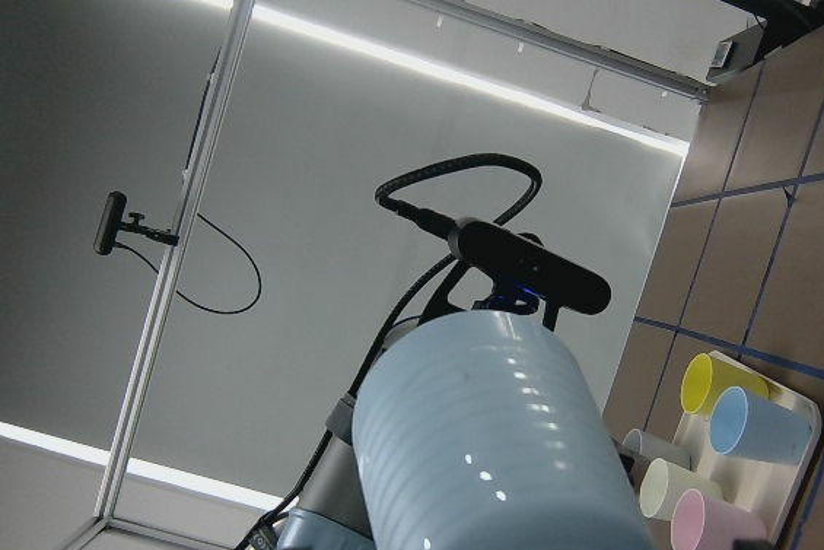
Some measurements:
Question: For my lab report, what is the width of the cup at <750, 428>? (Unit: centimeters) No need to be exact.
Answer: The cup at <750, 428>: about 6 centimeters.

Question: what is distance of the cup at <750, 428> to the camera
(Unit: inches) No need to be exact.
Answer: The depth is 28 inches.

